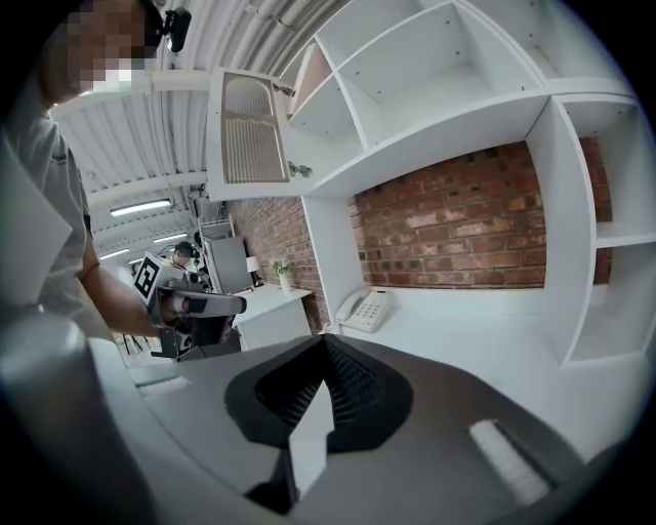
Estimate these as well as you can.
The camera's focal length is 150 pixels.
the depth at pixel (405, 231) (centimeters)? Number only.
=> 58.4
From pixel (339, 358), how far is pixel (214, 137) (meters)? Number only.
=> 0.602
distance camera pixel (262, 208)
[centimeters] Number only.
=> 153.6
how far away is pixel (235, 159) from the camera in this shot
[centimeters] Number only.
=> 37.5
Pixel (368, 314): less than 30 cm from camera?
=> No
